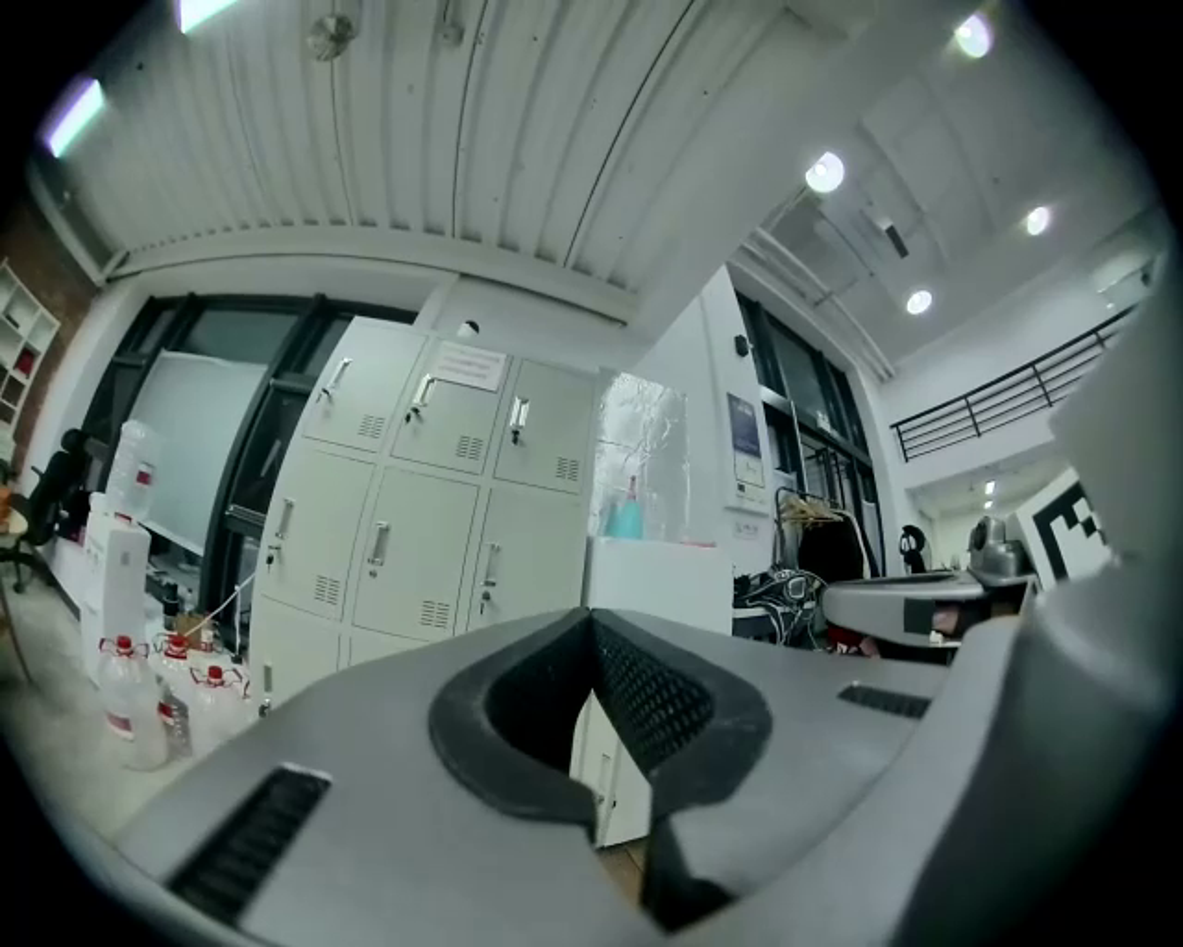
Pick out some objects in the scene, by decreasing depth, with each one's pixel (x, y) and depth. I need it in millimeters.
framed wall poster: [743, 424], 1880 mm
white metal locker: [544, 435], 831 mm
white metal locker: [446, 424], 735 mm
white metal locker: [533, 544], 733 mm
white metal locker: [355, 398], 656 mm
white metal locker: [411, 574], 606 mm
white cabinet: [365, 646], 512 mm

